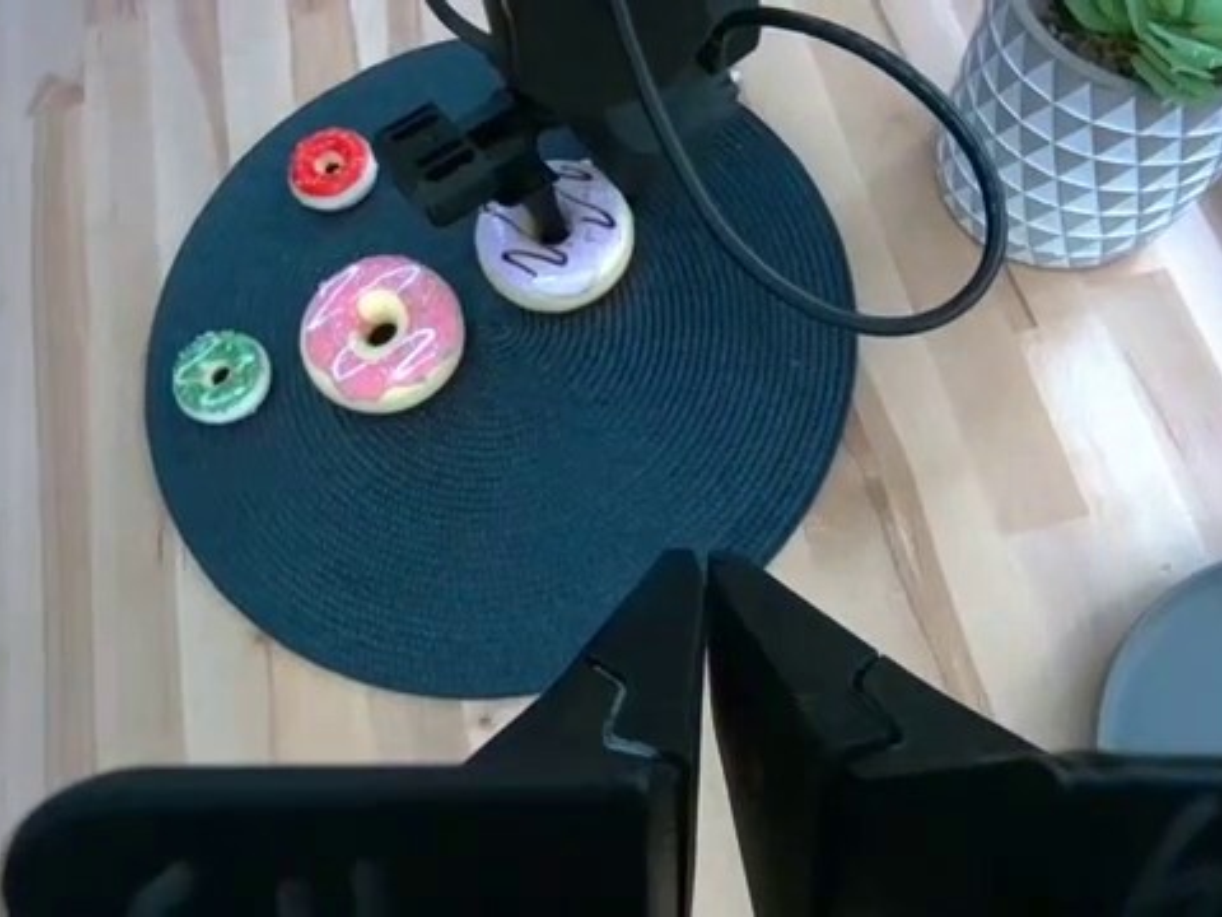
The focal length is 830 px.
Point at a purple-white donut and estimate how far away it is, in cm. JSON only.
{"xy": [566, 255], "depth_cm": 41.6}
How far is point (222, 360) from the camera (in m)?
0.43
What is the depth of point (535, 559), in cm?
39.9
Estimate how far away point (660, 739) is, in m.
0.06
